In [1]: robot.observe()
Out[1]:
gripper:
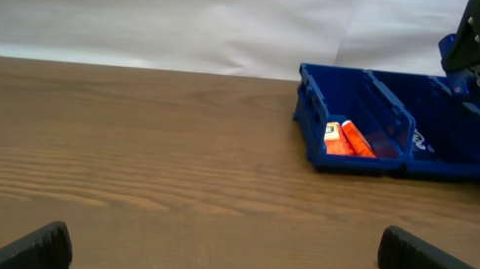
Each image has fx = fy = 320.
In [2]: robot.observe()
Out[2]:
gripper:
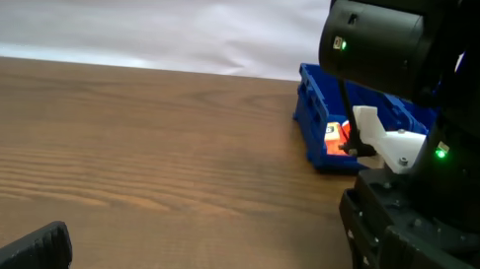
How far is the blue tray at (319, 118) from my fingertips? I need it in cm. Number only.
31.2

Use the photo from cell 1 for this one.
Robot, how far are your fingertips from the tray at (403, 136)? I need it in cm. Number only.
34.1

